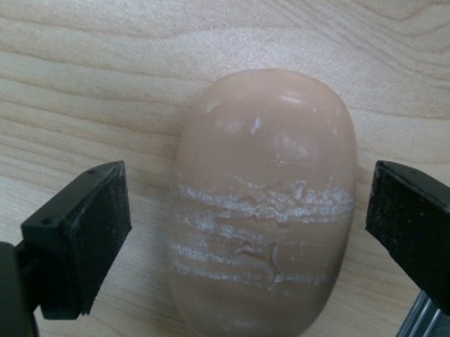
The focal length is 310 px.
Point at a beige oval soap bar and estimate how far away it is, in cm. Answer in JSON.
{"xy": [266, 164], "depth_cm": 7.8}
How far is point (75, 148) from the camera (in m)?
0.107
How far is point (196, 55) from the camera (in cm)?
10.3
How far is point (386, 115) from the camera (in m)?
0.110
